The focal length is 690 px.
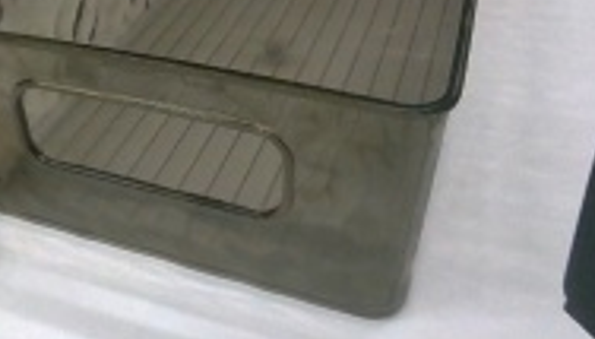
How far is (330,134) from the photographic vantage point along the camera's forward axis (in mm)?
168

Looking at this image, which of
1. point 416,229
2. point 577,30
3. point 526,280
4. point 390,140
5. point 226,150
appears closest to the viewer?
point 390,140

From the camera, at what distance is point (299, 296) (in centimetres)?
21.0

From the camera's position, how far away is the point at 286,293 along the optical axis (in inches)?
8.32

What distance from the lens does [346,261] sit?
19.6cm

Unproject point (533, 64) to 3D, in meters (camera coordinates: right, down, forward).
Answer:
(0.098, -0.045, 0.317)

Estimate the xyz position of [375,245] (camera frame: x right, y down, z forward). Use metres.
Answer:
(0.019, 0.020, 0.189)

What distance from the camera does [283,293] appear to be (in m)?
0.211

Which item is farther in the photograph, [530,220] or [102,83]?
[530,220]

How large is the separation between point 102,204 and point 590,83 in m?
0.207

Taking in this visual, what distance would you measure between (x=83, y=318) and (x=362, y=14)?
0.688ft

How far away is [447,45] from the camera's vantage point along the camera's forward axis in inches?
12.72

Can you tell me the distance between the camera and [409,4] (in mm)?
352

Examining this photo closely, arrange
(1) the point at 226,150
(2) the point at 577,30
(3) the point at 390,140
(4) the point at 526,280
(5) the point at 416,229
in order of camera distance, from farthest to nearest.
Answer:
(2) the point at 577,30 → (1) the point at 226,150 → (4) the point at 526,280 → (5) the point at 416,229 → (3) the point at 390,140

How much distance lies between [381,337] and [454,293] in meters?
0.028

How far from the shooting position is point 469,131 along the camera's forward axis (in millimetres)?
279

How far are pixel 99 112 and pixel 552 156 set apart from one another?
171mm

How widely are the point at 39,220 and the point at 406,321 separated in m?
0.122

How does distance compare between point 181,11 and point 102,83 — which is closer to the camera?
point 102,83

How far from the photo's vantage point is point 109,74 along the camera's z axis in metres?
0.174

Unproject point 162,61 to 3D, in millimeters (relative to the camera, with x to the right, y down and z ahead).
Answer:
(-33, -27, 167)

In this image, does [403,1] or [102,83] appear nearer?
[102,83]

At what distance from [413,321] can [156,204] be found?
81 mm
